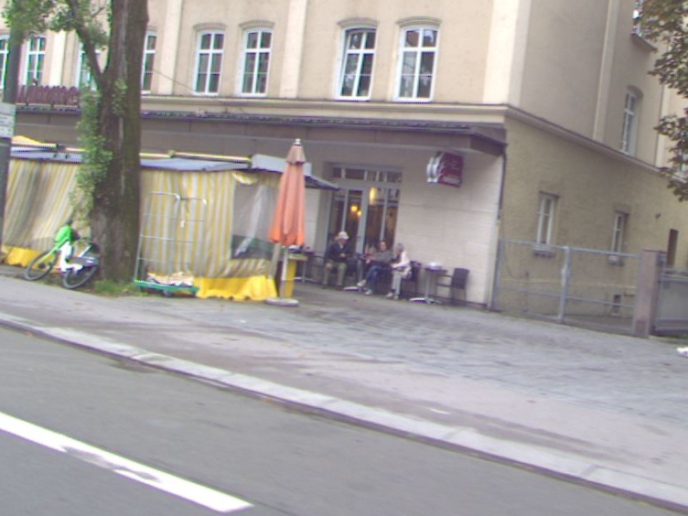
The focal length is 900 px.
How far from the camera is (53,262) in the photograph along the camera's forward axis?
16.4m

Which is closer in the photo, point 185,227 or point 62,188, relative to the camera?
point 185,227

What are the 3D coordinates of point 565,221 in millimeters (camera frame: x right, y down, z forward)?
(5465, -859, 21750)

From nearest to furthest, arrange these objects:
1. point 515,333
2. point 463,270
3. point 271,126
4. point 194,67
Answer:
point 515,333 → point 463,270 → point 271,126 → point 194,67

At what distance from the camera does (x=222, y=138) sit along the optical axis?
2438cm

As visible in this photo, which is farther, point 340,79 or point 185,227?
point 340,79

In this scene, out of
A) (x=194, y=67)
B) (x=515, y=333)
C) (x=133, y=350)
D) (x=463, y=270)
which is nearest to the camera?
(x=133, y=350)

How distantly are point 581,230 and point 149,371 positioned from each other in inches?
609

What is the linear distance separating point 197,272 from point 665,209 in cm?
1691

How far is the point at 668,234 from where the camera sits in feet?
90.9

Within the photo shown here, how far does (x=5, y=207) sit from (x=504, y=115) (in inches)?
397

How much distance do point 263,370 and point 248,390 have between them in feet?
2.40

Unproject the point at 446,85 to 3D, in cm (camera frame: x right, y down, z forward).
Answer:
(232, -370, 2001)

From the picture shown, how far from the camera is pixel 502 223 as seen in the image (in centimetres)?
1929

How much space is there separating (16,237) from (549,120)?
11.5 metres

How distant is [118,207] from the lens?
15.9 meters

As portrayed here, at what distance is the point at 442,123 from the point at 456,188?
150 centimetres

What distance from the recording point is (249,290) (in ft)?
55.0

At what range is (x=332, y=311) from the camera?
15778 millimetres

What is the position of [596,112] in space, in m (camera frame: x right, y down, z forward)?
(6.47, -3.58, 22.47)

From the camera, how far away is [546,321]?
17.9m

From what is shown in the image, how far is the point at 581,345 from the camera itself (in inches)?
576

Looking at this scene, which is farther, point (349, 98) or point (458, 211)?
point (349, 98)
